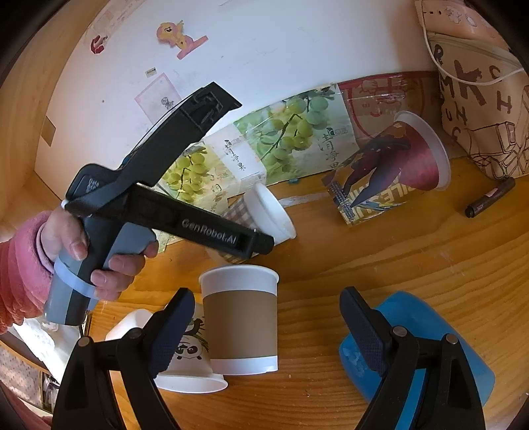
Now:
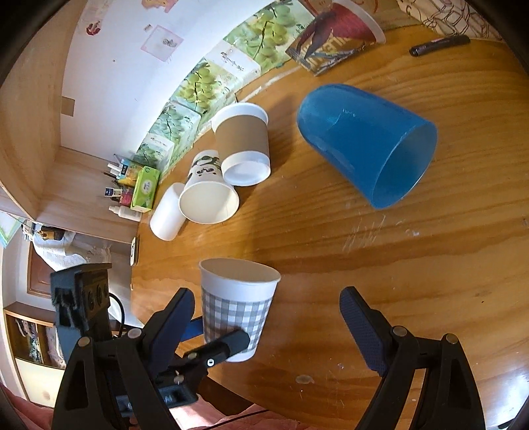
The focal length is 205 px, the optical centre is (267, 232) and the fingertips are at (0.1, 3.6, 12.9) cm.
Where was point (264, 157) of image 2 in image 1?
[271, 360]
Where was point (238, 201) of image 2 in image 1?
[227, 387]
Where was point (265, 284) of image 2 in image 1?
out of view
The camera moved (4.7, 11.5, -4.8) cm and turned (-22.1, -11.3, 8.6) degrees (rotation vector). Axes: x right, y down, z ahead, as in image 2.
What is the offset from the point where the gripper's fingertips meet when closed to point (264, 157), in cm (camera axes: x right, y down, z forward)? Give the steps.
Match in image 1: (271, 360)
Lens distortion: too large to triangulate
Estimated depth ≈ 20.2 cm
Right of the camera ≈ -0.4 cm
Down from the camera ≈ -7.8 cm
From the fingertips = (right, down, depth) − fingertips = (-0.4, -7.8, 20.2) − (0.1, 3.6, 12.9) = (-0.5, -11.4, 7.3) cm
Is that point where the fingertips would close? no
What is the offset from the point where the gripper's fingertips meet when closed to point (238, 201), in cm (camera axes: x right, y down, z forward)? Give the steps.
Match in image 1: (227, 387)
Lens distortion: too large to triangulate
Estimated depth ≈ 24.1 cm
Right of the camera ≈ -3.5 cm
Down from the camera ≈ -3.8 cm
From the fingertips = (right, down, depth) − fingertips = (-3.5, -3.8, 24.1) − (0.1, 3.6, 12.9) = (-3.6, -7.4, 11.2) cm
Is that point where the fingertips would close? no
